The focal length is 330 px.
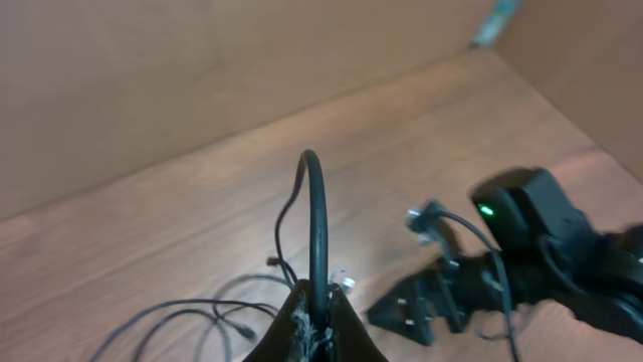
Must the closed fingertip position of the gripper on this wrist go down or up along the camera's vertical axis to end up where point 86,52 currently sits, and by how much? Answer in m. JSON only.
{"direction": "up", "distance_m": 0.195}

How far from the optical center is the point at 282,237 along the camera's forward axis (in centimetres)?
57.4

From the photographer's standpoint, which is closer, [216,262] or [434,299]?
[434,299]

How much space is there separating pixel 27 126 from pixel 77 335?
30.3cm

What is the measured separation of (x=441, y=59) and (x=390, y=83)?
7.26 inches

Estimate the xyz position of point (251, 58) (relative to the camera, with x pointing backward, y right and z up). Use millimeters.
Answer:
(-543, -118, 205)

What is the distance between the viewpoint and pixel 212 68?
20.40 inches

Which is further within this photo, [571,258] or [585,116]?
[585,116]

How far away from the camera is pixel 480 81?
2.740 ft

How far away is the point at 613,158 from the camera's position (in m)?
0.749

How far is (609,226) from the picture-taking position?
65.7 centimetres

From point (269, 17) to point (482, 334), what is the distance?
608mm

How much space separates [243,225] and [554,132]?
2.447 ft

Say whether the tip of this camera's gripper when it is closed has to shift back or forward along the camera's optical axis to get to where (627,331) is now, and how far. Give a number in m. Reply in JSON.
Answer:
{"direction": "forward", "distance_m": 0.136}

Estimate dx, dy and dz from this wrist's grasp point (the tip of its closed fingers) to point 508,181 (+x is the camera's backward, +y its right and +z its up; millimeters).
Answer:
(-206, 174, 34)

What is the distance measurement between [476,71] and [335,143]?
0.462m

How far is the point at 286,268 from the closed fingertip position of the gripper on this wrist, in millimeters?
465

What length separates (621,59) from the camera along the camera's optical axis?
26.23 inches

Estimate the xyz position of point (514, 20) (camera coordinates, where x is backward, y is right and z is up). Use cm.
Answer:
(-82.3, 49.0, 41.0)

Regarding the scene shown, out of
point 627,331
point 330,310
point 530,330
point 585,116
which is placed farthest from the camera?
point 585,116

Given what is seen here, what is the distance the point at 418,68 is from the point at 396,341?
0.643 m

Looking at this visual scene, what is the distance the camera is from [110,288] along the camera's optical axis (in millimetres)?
504

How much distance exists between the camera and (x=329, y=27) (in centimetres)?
57.5

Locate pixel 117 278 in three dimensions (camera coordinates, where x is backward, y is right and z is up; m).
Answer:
(-0.513, -0.326, -0.153)

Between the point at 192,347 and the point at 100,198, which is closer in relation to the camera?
the point at 192,347

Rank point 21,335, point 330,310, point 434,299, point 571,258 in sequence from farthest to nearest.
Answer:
point 21,335 → point 434,299 → point 571,258 → point 330,310

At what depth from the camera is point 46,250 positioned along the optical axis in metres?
0.521
